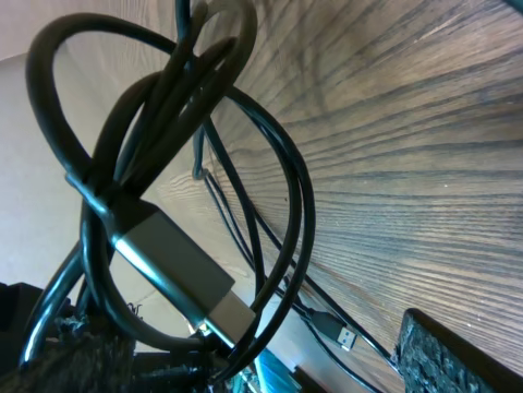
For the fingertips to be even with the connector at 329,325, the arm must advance 16 cm.
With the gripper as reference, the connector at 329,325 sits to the right.
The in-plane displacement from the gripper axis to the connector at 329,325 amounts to 5 cm right and 16 cm down.
